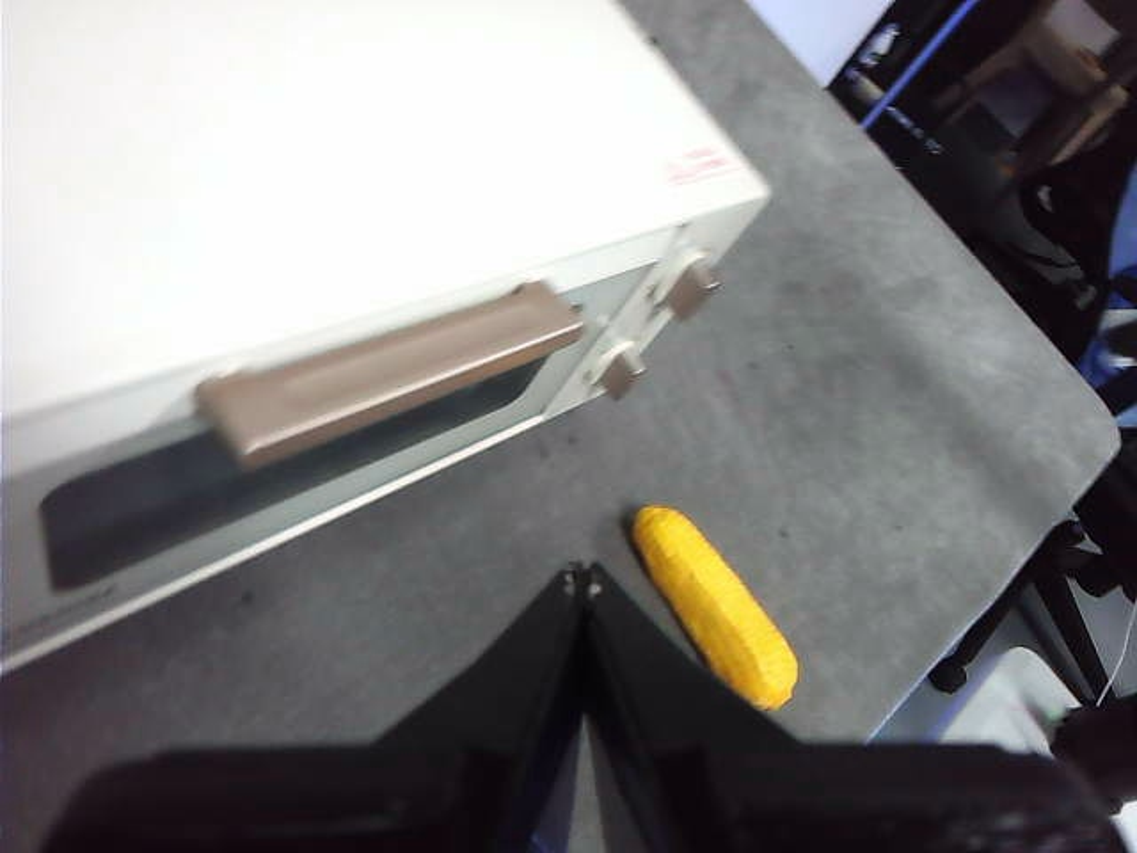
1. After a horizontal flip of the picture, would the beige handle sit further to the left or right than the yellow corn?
right
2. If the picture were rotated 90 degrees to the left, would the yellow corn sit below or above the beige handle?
above
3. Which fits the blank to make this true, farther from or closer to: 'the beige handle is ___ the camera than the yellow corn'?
closer to
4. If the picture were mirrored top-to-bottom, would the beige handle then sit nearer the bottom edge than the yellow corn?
yes
